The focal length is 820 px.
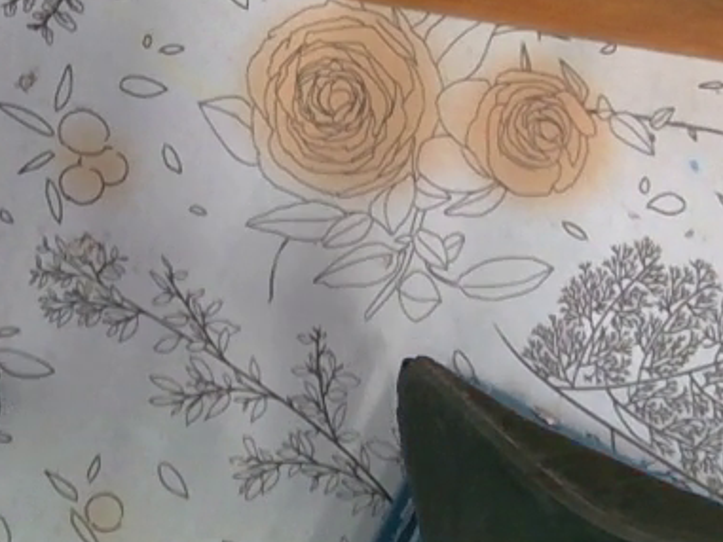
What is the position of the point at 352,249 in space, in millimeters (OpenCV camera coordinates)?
(-2, -4, 163)

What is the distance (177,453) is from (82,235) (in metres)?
0.045

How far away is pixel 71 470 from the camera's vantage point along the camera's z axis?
0.477ft

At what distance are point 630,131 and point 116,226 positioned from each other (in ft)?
0.356

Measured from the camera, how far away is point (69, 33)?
0.482 ft

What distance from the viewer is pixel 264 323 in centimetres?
15.7

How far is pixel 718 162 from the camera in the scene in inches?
7.45

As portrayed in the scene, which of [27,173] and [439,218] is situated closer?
[27,173]

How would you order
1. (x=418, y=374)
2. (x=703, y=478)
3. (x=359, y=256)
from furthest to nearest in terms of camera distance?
(x=703, y=478), (x=359, y=256), (x=418, y=374)

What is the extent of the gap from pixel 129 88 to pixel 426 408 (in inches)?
3.14

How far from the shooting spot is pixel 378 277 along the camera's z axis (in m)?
0.165

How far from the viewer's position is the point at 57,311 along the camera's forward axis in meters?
0.145

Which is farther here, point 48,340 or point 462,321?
point 462,321

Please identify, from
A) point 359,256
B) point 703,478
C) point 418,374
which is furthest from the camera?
point 703,478

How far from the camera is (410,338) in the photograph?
16.7 cm

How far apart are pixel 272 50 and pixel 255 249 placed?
1.54 inches

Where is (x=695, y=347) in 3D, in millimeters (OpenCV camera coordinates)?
(69, 16, 186)

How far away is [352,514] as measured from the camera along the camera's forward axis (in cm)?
16.2

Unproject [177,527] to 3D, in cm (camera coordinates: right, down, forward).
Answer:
(-3.5, 4.9, 15.1)

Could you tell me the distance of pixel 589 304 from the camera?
17.9 cm

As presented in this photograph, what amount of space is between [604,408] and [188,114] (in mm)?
104

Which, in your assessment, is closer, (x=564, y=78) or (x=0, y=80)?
(x=0, y=80)

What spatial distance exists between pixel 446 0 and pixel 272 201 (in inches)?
2.00
